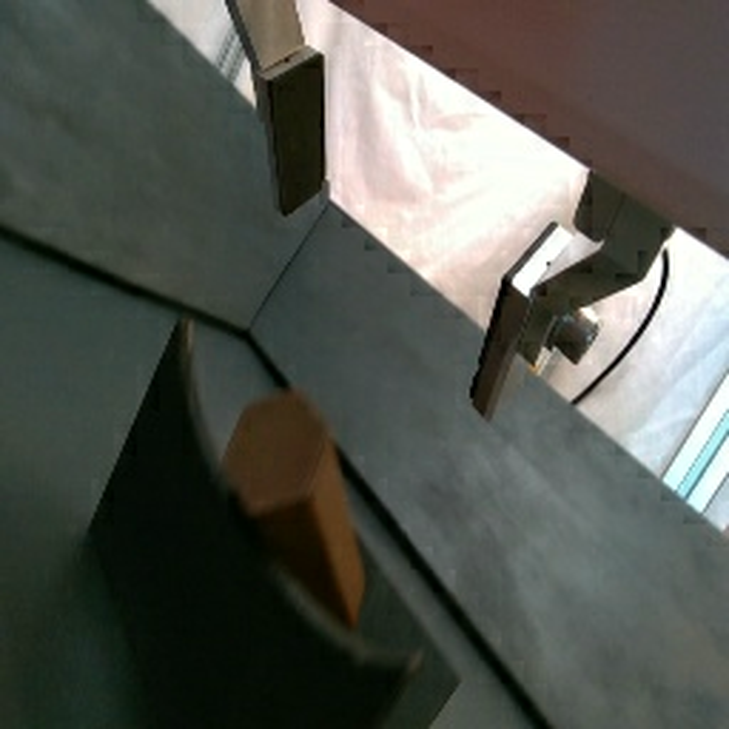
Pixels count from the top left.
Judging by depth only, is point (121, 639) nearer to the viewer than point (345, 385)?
Yes

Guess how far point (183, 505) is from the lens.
14.6 cm

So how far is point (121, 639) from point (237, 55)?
96.1 cm

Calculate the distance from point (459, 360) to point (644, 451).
21.5 cm

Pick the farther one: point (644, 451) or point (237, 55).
Point (237, 55)

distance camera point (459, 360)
44.7 cm

